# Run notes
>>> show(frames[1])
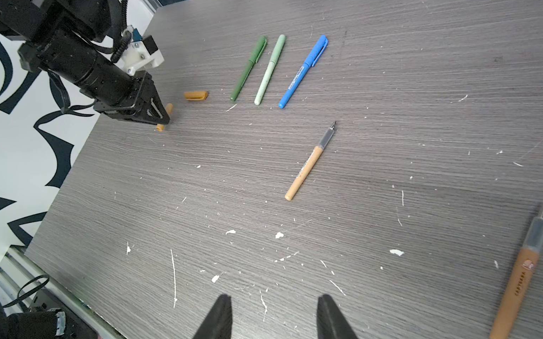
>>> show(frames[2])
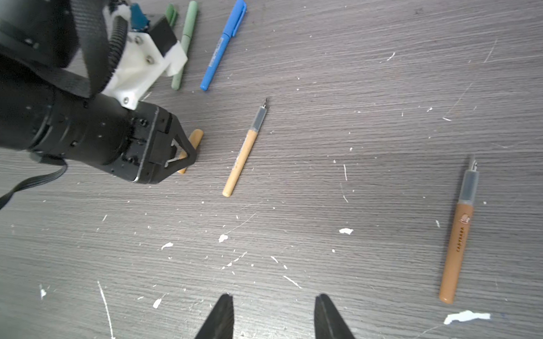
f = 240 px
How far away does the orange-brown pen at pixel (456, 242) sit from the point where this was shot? 20.1 cm
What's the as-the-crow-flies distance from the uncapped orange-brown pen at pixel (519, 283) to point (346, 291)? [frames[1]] 14.6 cm
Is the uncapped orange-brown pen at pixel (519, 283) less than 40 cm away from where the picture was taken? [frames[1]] yes
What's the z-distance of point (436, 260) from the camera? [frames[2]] 21.0 cm
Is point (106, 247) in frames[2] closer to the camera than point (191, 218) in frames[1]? yes
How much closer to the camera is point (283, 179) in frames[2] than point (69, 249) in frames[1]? 21.0 cm
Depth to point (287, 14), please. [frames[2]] 32.7 cm
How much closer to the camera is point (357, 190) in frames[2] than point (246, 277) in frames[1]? 6.3 cm
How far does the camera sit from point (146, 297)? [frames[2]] 28.6 cm
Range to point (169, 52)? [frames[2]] 24.0 cm
